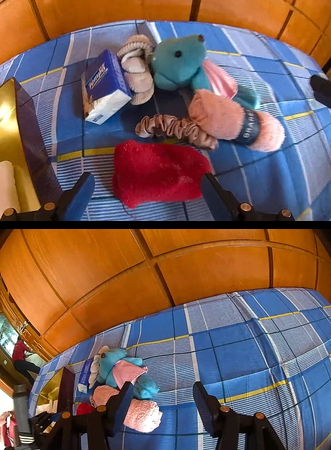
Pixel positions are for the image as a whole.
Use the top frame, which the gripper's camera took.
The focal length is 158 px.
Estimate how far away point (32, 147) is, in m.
0.13
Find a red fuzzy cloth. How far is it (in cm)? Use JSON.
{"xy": [158, 173], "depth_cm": 12.3}
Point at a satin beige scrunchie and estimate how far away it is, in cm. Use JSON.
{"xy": [174, 128], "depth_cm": 13.9}
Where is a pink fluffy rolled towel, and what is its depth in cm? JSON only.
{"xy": [232, 120], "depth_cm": 13.1}
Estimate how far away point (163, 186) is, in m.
0.12
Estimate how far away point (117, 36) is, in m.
0.26
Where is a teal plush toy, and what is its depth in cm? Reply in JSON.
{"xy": [180, 62], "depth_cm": 15.4}
